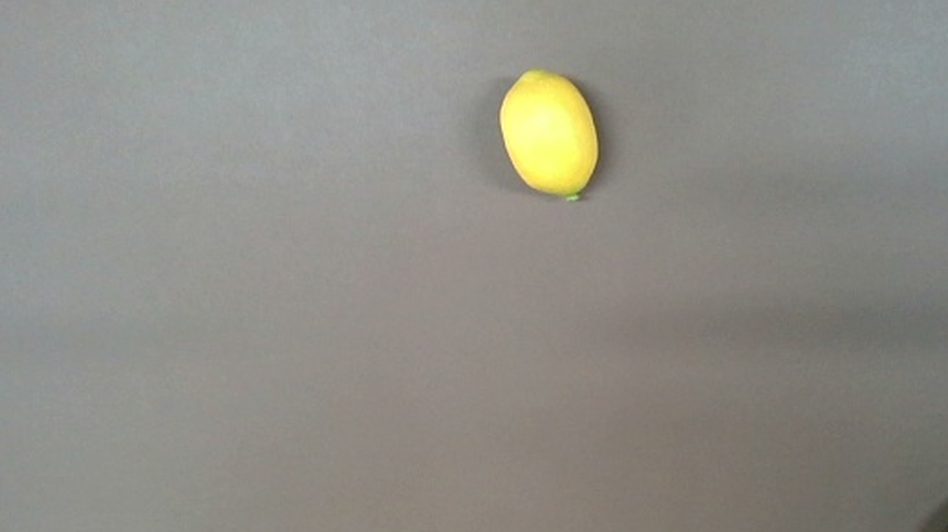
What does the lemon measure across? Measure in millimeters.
64 mm
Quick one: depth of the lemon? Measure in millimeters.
477 mm
